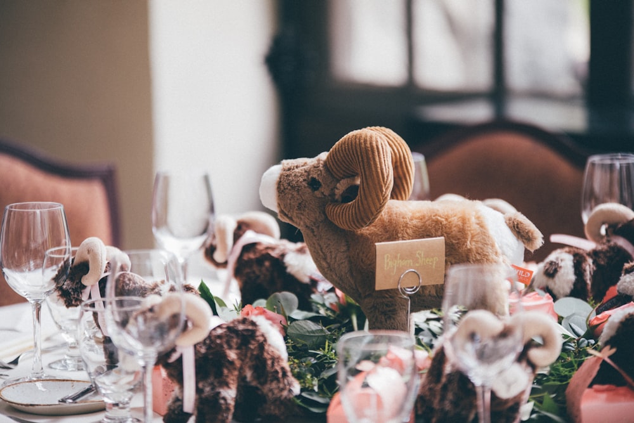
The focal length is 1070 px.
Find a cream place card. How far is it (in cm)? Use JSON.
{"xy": [409, 260], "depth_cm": 127.2}
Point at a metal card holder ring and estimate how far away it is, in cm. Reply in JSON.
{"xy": [409, 291], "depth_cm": 128.7}
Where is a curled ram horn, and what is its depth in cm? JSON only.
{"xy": [369, 174], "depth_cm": 123.3}
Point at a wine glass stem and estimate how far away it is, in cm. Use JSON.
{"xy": [37, 339], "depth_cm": 136.9}
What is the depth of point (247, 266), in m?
1.56
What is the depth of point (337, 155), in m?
1.28
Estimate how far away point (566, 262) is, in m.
1.45
